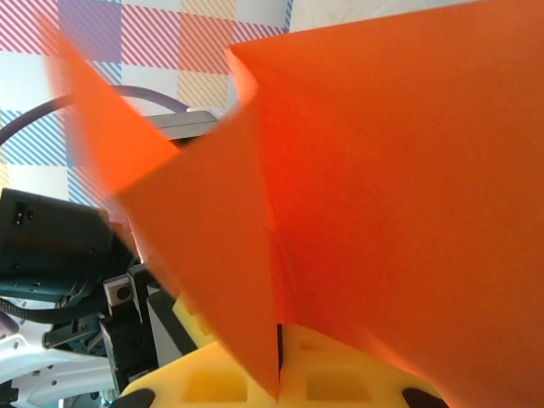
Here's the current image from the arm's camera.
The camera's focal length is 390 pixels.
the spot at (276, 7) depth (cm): 62.4
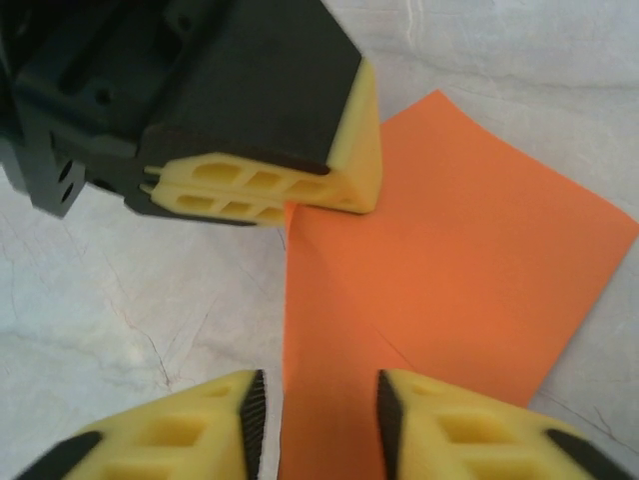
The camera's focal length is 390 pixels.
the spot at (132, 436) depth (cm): 6.3
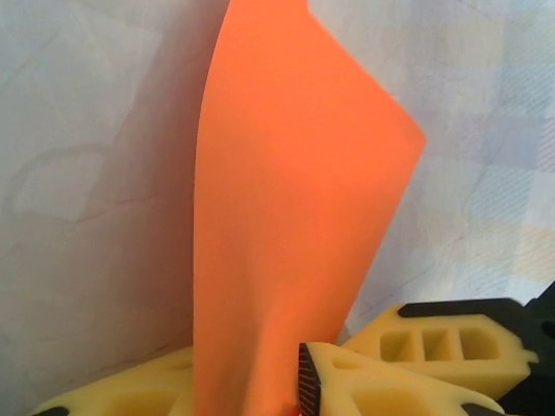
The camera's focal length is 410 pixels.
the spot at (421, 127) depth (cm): 16.5
